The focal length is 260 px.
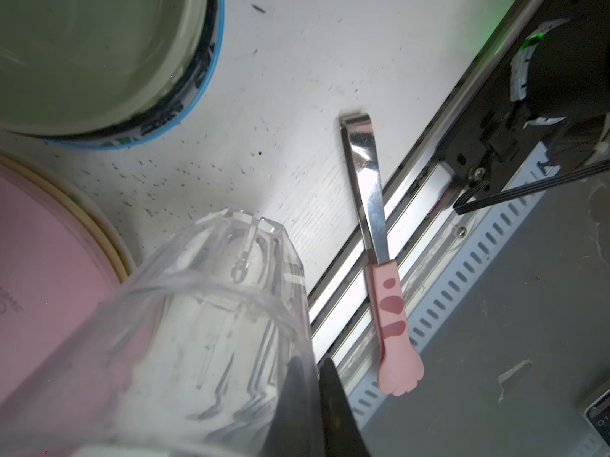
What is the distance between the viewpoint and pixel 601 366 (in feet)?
1.072

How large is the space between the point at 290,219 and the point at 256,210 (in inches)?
1.09

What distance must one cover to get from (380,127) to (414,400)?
0.266m

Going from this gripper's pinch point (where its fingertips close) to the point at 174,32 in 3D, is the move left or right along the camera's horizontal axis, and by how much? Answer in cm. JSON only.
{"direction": "left", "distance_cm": 4.4}

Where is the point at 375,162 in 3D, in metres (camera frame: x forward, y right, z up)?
(0.191, 0.053, 0.046)

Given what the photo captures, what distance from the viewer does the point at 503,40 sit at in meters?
0.200

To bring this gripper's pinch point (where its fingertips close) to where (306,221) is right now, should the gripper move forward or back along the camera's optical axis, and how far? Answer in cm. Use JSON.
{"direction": "forward", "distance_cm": 11.3}

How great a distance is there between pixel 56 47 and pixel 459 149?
255mm

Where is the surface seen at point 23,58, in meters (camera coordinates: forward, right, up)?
(0.109, -0.118, 0.067)

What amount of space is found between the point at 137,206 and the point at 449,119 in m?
0.247

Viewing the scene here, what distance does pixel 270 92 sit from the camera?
0.586 feet

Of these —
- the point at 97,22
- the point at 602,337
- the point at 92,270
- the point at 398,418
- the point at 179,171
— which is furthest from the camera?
the point at 602,337

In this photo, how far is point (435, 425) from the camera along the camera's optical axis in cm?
29.4

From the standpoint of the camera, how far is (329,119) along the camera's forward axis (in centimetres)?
19.1

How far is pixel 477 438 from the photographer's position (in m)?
0.313

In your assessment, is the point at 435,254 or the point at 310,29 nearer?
the point at 310,29

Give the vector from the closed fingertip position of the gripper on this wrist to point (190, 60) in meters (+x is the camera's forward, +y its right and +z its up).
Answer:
(0.003, -0.045, 0.109)

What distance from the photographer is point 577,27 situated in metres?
0.161

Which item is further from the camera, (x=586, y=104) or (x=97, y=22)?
(x=586, y=104)

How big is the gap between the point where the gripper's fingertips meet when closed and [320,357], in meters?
0.160

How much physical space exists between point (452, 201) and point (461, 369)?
0.178m

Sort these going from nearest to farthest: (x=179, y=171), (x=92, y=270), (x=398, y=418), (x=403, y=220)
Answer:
(x=92, y=270) < (x=179, y=171) < (x=403, y=220) < (x=398, y=418)

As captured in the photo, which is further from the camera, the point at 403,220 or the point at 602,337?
the point at 602,337

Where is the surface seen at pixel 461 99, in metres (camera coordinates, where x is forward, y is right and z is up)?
(0.205, 0.128, 0.098)

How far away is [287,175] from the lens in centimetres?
19.6

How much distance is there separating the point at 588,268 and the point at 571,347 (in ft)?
0.318

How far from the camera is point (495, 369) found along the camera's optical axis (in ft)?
0.951
